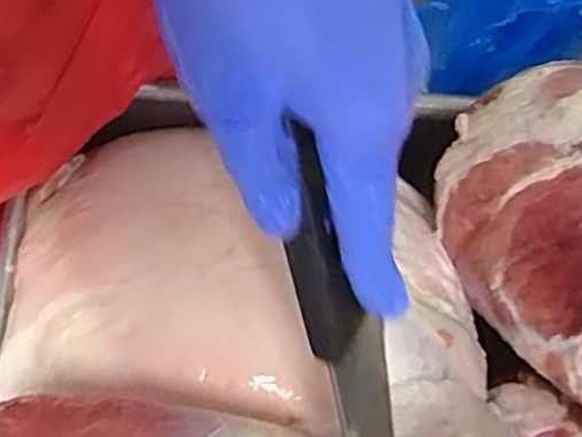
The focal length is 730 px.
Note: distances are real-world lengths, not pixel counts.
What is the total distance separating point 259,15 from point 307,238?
0.291 feet

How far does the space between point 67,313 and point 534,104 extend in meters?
0.32

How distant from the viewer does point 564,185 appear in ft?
1.46

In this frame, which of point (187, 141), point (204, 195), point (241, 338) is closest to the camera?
point (241, 338)

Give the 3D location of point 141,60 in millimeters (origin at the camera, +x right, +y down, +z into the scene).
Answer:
(-101, -105, 470)

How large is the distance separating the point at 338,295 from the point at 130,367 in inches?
8.39

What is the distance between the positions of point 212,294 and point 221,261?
22mm

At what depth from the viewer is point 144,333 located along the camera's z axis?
441 mm

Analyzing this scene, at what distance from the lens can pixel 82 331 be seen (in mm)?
445

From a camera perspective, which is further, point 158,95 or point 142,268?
point 158,95

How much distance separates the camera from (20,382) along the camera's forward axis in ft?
1.50

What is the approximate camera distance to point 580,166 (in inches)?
17.47

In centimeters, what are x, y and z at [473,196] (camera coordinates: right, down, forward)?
(11.4, -1.6, 48.5)

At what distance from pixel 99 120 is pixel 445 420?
282 millimetres

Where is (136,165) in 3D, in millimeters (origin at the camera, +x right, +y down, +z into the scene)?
(-112, -38, 513)

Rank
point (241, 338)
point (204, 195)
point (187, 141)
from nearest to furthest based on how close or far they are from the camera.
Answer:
point (241, 338)
point (204, 195)
point (187, 141)

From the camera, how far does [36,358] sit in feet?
1.49

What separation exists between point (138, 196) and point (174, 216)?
3.0 cm

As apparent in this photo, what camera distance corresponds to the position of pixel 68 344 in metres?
0.45

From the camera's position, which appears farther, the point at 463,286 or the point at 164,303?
the point at 463,286

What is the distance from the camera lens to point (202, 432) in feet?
1.24

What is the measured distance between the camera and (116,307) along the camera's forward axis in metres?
0.45

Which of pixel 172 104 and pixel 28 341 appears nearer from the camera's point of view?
pixel 28 341
